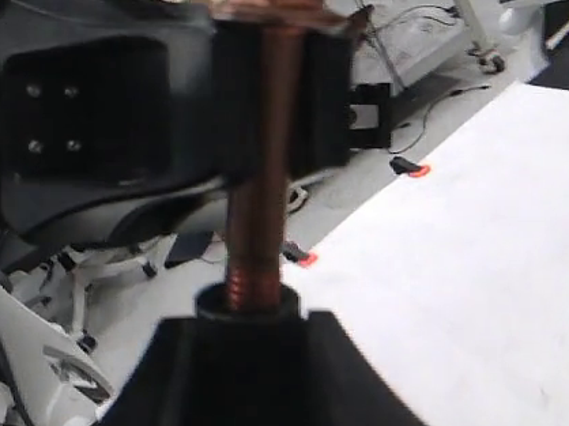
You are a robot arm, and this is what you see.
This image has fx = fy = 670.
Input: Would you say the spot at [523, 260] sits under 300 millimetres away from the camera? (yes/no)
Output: no
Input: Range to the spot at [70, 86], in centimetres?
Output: 13.2 centimetres
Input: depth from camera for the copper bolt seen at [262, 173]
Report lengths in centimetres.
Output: 9.9 centimetres
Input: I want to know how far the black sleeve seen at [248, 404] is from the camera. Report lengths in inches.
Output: 4.1 inches
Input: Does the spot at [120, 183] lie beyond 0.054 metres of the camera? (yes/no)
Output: yes
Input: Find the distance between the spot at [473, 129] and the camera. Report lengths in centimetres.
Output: 78.7 centimetres
